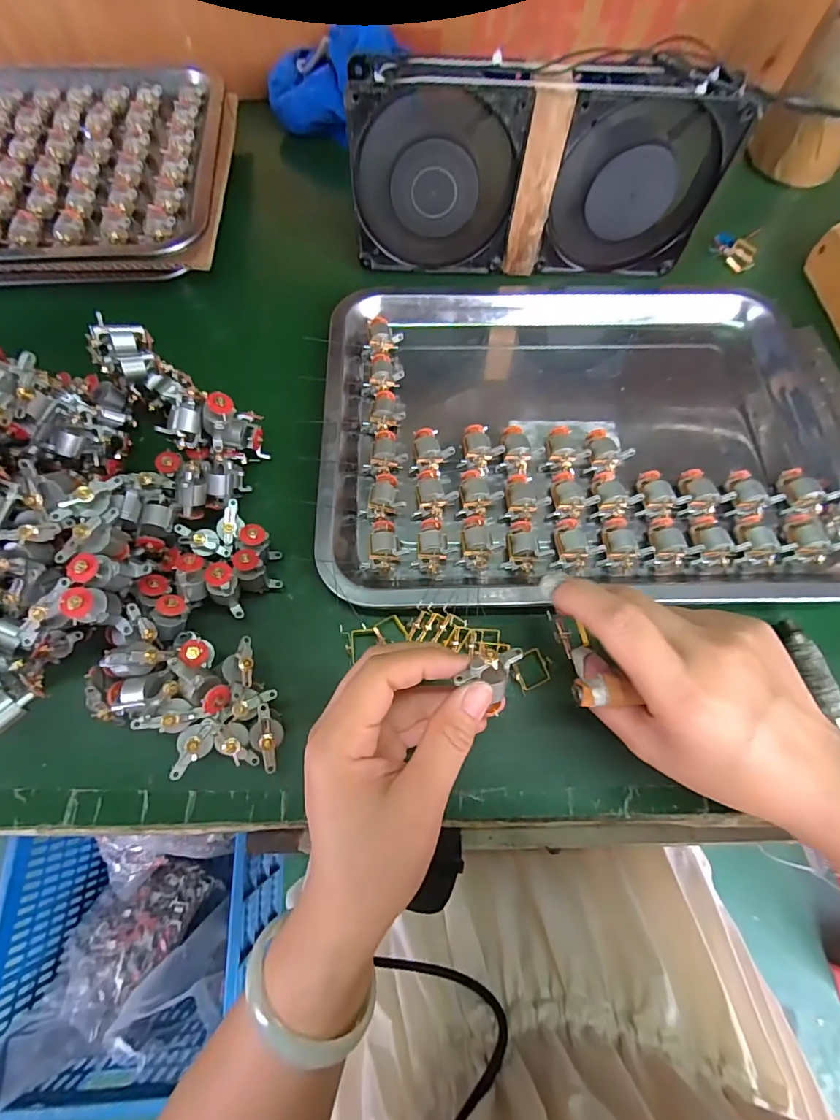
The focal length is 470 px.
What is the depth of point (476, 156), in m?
0.33
